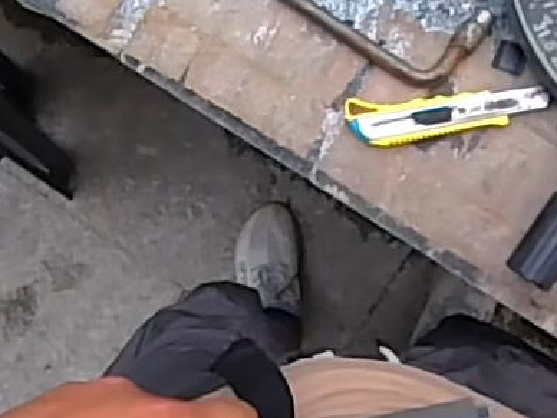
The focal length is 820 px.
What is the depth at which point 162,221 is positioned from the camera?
1.436 metres

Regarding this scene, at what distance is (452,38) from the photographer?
0.695 meters

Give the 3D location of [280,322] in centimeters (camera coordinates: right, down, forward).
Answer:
(0.2, 17.8, 131.9)

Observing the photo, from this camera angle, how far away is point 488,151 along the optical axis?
0.713 metres

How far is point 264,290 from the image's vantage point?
1.342 metres

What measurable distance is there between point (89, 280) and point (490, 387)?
0.968 m

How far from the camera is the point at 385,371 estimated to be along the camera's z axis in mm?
579

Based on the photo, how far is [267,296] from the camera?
1.331m

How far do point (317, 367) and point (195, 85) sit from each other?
28.1 cm

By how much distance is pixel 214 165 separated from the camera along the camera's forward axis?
142.0 centimetres

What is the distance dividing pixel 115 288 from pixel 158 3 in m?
0.804

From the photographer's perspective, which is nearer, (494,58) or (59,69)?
(494,58)

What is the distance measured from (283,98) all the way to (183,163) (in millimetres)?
718

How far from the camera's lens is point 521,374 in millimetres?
680

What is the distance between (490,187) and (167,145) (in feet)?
2.628

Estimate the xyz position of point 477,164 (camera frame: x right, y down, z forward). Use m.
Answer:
(0.171, -0.040, 0.715)

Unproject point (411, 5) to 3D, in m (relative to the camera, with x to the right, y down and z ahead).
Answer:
(0.117, -0.180, 0.715)

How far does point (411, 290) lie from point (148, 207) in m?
0.474

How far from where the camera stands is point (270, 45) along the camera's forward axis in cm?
71.9
